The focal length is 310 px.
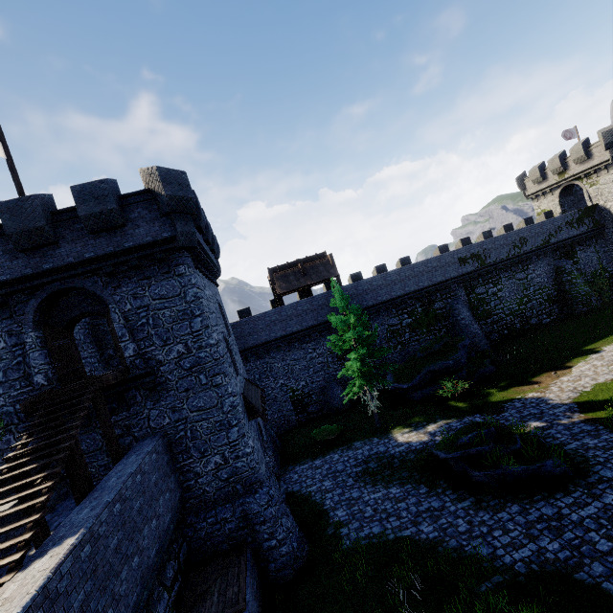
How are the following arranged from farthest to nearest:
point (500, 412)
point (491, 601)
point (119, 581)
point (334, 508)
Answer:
point (500, 412), point (334, 508), point (491, 601), point (119, 581)

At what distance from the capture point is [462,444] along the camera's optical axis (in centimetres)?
1381

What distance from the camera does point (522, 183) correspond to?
40406 mm

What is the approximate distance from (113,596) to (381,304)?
25843mm

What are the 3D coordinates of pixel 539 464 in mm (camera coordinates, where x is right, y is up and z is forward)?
(9155, -6185, 12031)

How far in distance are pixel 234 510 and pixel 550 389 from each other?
19.5 metres

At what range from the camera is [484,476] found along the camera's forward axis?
12.7m

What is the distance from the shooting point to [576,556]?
9.15m

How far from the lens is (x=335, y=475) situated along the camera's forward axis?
1744cm

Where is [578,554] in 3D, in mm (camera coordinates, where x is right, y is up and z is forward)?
(8126, -7409, 9172)

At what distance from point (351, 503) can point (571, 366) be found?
18.2m

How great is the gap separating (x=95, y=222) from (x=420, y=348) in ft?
83.5

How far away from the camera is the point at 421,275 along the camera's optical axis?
97.6ft

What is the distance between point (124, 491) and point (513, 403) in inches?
803

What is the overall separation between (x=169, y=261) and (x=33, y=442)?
871 centimetres

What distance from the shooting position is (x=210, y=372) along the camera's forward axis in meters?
13.1

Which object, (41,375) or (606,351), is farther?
(606,351)

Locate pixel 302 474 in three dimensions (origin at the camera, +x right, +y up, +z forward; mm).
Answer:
(-265, -10317, 18812)

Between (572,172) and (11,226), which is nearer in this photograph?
(11,226)

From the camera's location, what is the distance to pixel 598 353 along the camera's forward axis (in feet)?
70.6

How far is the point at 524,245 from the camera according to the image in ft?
104

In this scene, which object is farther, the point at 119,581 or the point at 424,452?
the point at 424,452

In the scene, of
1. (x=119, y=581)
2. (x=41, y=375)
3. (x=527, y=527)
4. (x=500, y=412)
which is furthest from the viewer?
(x=500, y=412)
